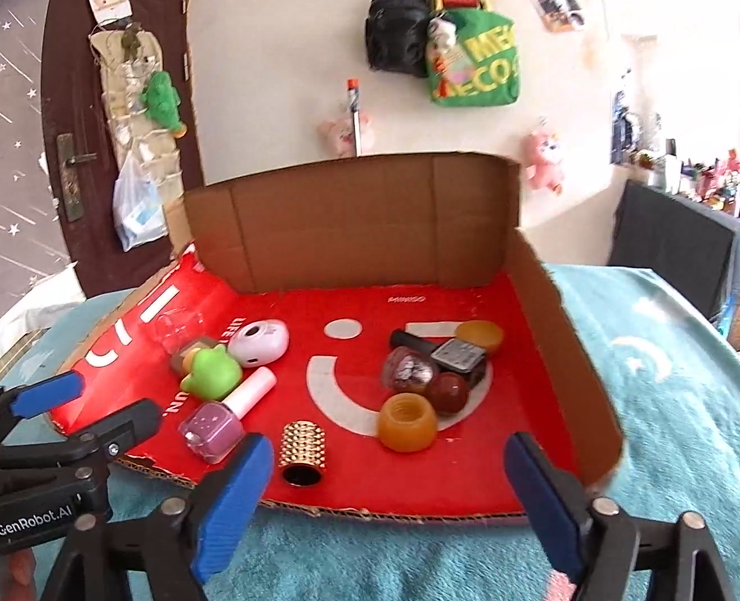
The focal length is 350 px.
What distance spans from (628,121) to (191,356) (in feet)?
5.556

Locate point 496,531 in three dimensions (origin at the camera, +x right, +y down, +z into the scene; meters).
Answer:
(0.062, 0.113, 0.134)

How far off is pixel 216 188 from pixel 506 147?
3.943ft

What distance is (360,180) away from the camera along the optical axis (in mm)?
316

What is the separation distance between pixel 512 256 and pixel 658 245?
1162mm

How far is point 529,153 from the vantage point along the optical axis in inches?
45.23

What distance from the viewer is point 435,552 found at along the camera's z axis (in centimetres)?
13.0

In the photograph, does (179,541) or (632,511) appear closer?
(179,541)

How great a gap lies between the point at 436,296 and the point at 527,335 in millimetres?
121

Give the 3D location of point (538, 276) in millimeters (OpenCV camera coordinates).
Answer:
(113, -19, 213)

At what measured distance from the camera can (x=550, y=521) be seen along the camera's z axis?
0.063 metres

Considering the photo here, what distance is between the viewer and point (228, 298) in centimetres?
38.1

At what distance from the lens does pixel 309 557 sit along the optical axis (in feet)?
0.434

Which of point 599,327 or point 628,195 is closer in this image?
point 599,327

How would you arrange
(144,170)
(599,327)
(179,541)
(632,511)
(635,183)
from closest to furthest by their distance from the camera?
(179,541)
(632,511)
(599,327)
(144,170)
(635,183)

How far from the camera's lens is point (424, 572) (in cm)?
12.1

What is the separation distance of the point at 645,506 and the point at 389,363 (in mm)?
185

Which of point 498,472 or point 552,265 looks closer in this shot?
point 498,472

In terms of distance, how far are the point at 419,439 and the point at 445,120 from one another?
1.285 m

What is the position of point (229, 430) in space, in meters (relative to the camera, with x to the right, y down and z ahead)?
(-0.089, 0.079, 0.192)

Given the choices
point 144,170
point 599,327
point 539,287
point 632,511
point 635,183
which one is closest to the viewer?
point 632,511

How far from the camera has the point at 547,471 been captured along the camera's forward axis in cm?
7.4

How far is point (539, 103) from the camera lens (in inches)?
42.61
